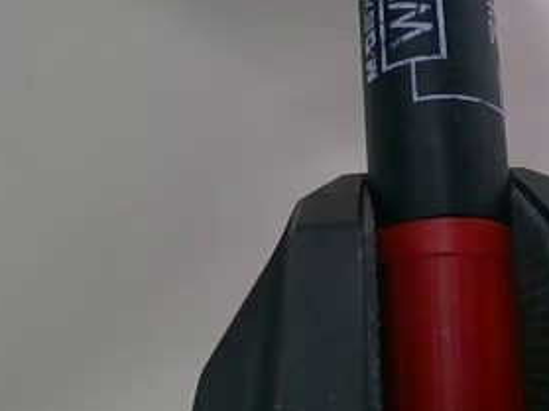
point column 536, row 317 depth value (inches) = 3.0
estimated 3D distance, point column 461, row 368 to point column 408, row 217 (inches) = 0.7
point column 536, row 317 / point column 278, row 276 distance (inches) = 1.0
point column 390, row 148 distance from point column 424, row 317 (inches) = 0.8
point column 329, row 347 range from camera (inches) = 2.5
point column 390, row 148 distance from lens (inches) = 3.6
